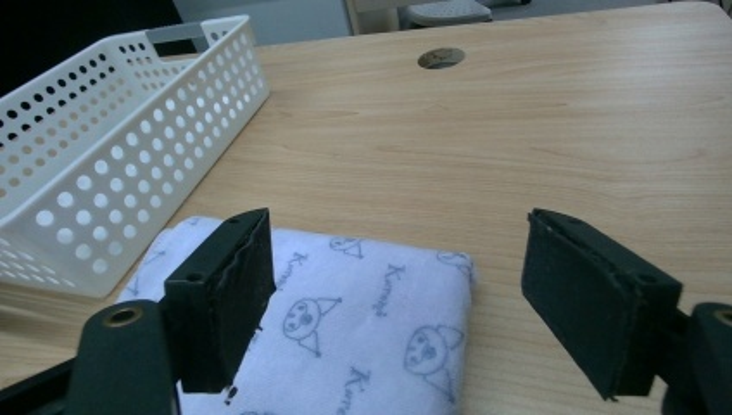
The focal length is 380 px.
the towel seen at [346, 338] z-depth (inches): 6
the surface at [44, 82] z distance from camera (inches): 15
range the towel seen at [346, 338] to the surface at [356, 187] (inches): 5
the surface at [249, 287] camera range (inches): 3
